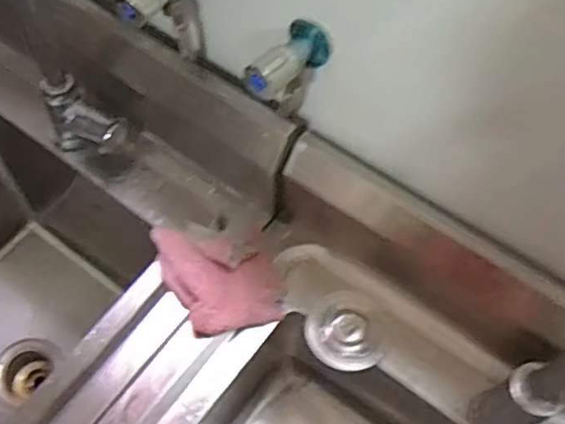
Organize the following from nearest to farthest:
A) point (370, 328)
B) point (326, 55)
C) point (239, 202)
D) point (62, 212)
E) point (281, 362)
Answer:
1. point (326, 55)
2. point (370, 328)
3. point (239, 202)
4. point (281, 362)
5. point (62, 212)

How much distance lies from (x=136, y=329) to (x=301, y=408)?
0.250m

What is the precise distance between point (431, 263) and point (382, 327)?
0.092m

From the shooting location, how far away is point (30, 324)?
3.089 ft

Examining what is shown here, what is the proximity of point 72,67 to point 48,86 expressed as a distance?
35 mm

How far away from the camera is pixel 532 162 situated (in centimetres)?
51.1

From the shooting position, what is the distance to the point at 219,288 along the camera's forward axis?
1.970ft

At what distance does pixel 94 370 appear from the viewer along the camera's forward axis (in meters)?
0.585

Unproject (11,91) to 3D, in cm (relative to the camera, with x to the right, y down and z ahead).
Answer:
(-36.7, -16.3, 84.3)

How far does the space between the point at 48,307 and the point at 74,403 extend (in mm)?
426

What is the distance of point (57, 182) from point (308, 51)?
2.007 feet

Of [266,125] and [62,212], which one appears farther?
[62,212]

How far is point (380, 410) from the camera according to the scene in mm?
745

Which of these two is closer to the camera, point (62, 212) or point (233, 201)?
point (233, 201)

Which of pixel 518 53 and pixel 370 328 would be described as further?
pixel 370 328

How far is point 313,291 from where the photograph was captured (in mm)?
664

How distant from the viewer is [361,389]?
75.2 centimetres

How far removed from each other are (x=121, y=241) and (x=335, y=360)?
0.561 metres

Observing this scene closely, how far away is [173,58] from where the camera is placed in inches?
23.95

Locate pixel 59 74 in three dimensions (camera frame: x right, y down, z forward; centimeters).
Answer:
(-22.7, -14.0, 63.3)

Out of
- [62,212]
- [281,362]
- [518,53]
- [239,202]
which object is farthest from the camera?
[62,212]

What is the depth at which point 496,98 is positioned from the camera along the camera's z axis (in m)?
0.502

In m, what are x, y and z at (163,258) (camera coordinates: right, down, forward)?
(-0.121, 0.047, 0.630)
